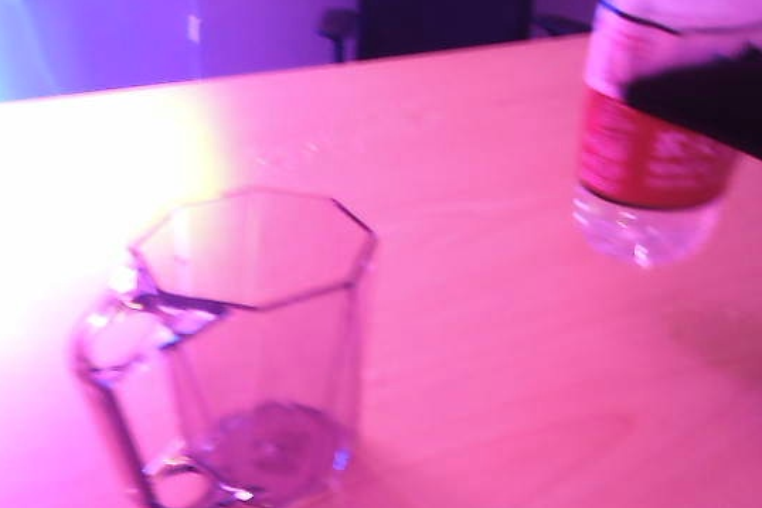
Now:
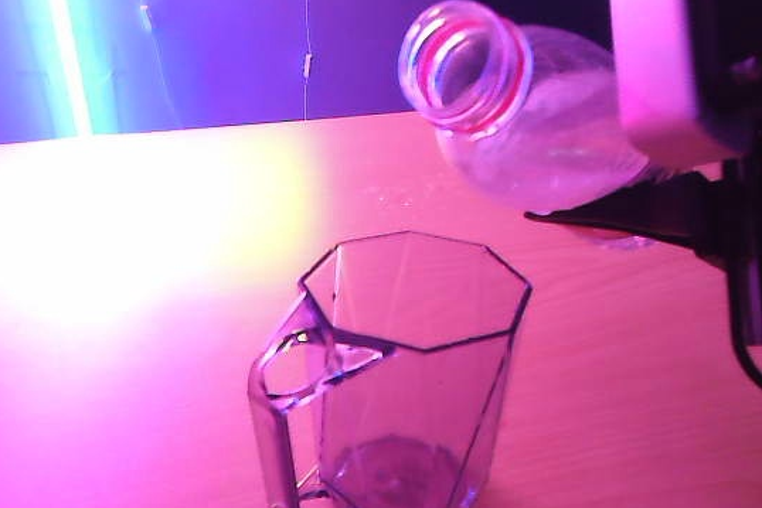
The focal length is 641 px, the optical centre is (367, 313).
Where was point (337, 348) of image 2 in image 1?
[169, 314]
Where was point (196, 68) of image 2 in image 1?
[73, 31]
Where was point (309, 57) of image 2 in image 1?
[196, 20]
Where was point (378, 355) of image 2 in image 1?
[213, 318]
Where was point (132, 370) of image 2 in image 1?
out of view
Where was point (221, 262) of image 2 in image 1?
[86, 234]
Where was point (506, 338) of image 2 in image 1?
[347, 291]
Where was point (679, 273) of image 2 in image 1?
[555, 219]
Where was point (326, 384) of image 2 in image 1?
[162, 352]
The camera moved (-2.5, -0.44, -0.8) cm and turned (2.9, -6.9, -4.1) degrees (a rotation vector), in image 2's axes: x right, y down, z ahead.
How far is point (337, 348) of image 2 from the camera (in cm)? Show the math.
Same point in image 1: (169, 314)
Lens distortion: small
With the camera's turn undone = (169, 314) rotated by (-2.9, 6.9, 4.1) degrees = (250, 335)
Parallax in x = 250 - 337 = -87 px
Pixels from centre = 250 - 367 = -117 px
Depth = (focal length · move right - pixels from centre · move ahead) / parallax = (641 · (-2.5) - (-117) · (-0.8)) / (-87) = (-1602.5 - 93.6) / (-87) = -1696.1 / (-87) = 19.5 cm
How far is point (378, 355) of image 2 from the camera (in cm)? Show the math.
Same point in image 1: (213, 318)
Lens distortion: small
With the camera's turn undone = (213, 318) rotated by (-2.9, 6.9, 4.1) degrees = (291, 342)
Parallax in x = 291 - 378 = -87 px
Pixels from centre = 291 - 367 = -76 px
Depth = (focal length · move right - pixels from centre · move ahead) / parallax = (641 · (-2.5) - (-76) · (-0.8)) / (-87) = (-1602.5 - 60.8) / (-87) = -1663.3 / (-87) = 19.1 cm
